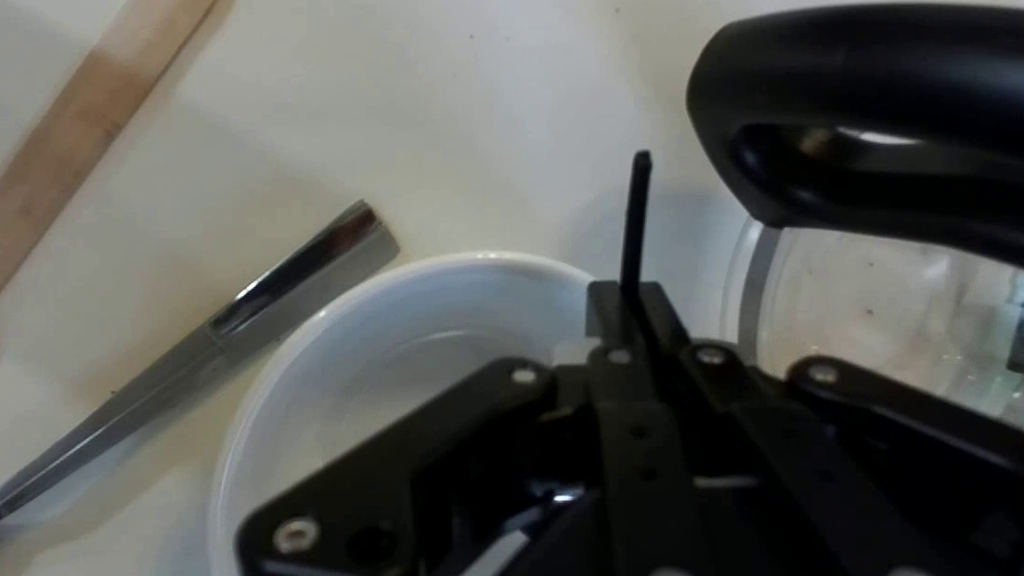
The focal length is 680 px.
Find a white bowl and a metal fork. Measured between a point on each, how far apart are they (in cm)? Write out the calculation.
White bowl: at (350, 395), depth ≈ 19.8 cm
Metal fork: at (164, 385), depth ≈ 17.9 cm
Gap in the image plane ≈ 4.5 cm
Depth gap = 19.8 - 17.9 = 1.9 cm
Distance = √(gap in the image plane² + depth gap²) = √(4.5² + 1.9²) = 4.9 cm
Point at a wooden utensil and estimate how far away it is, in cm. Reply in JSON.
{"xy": [62, 153], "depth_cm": 16.8}
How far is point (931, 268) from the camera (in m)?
0.261
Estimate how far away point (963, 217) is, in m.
0.162
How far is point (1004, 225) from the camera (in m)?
0.155
